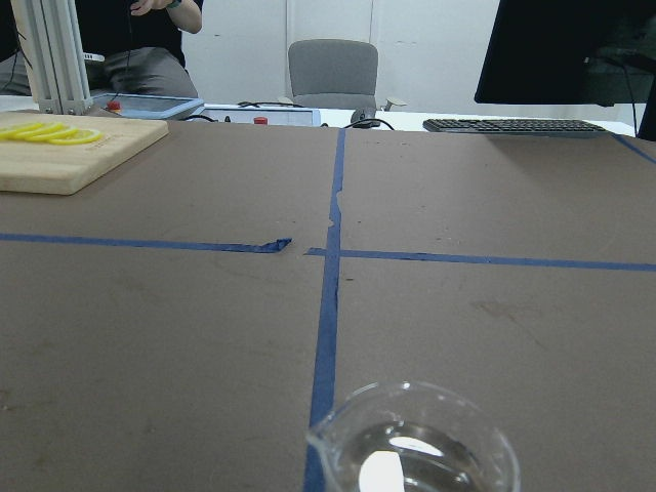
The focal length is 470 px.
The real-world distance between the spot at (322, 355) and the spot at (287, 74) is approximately 2.448 meters.
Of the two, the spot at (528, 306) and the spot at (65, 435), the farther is the spot at (528, 306).
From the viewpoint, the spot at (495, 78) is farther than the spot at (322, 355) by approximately 0.483 meters.
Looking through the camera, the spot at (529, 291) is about 0.311 meters away.
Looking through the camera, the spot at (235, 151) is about 0.578 meters away.
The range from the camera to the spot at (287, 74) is 2.491 meters.
